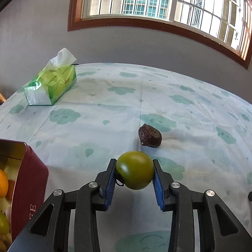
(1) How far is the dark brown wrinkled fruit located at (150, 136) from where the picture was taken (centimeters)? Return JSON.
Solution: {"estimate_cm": 15.1}
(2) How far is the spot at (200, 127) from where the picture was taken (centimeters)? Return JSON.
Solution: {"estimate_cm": 20.6}
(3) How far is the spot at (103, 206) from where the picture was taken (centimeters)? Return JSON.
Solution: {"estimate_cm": 6.3}
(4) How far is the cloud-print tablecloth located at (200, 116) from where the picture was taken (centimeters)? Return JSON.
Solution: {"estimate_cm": 23.5}
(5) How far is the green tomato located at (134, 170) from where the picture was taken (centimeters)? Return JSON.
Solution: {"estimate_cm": 9.4}
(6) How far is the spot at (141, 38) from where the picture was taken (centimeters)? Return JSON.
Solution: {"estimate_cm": 64.7}
